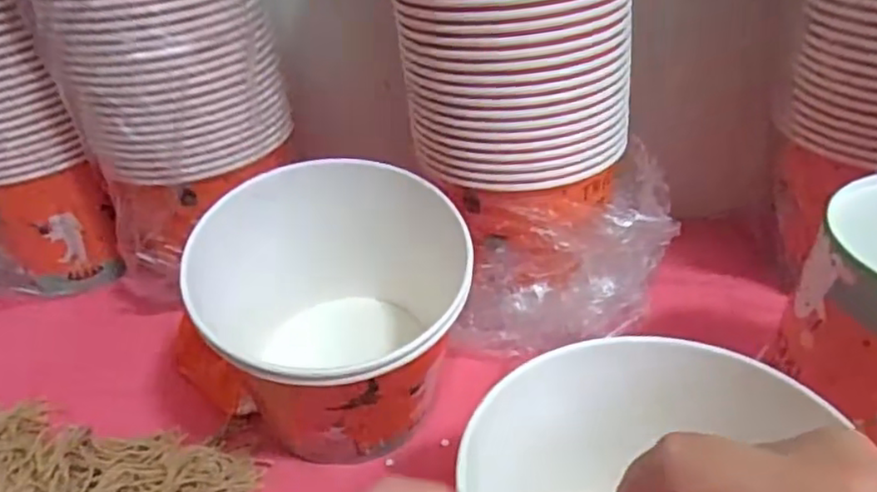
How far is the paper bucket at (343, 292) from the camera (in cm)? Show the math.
Edges: (330, 157), (330, 462)
Real size ≈ 20.4 cm
Size in pixels = 462 - 157 = 305 px
Focal length ≈ 660 px
Distance from the camera = focal length · real size / size in pixels = 660 · 20.4 / 305 = 44.1 cm
